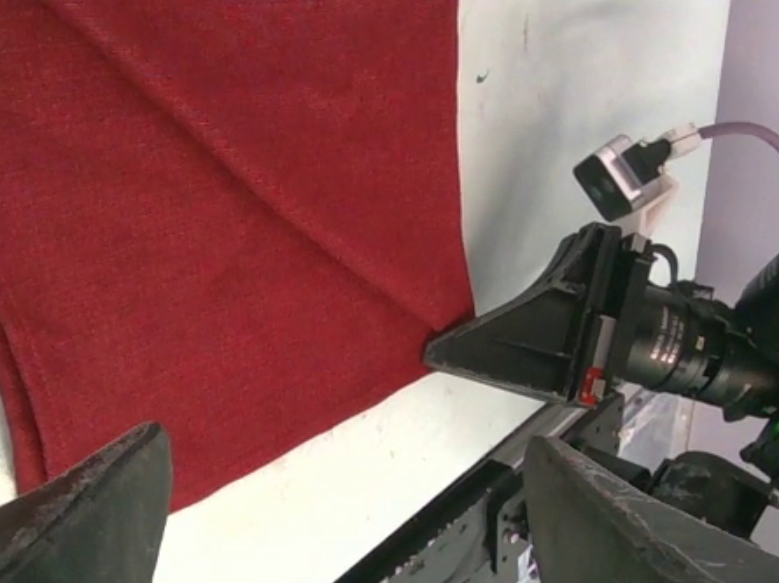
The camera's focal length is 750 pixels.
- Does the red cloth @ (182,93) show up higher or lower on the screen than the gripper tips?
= higher
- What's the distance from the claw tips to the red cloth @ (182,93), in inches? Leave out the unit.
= 7.0
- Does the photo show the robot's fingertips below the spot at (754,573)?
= no
